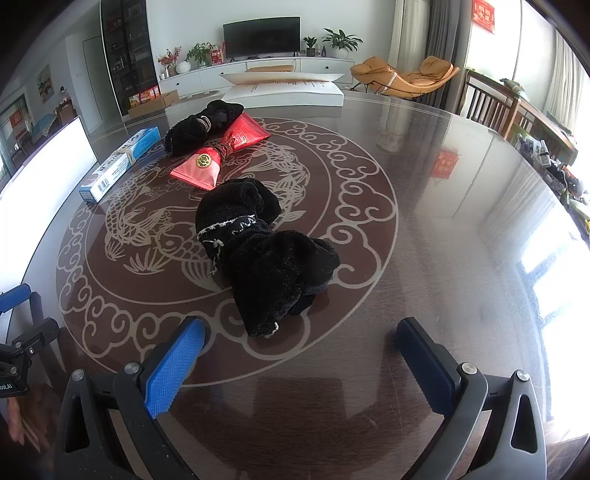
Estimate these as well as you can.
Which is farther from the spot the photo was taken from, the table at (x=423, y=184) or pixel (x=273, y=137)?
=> pixel (x=273, y=137)
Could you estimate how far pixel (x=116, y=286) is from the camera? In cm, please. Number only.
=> 12.6
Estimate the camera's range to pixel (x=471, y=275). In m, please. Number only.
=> 0.131
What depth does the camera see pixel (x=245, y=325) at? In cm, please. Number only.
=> 10.1
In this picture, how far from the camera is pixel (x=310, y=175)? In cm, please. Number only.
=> 19.2
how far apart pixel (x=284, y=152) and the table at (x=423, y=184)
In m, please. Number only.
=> 0.144
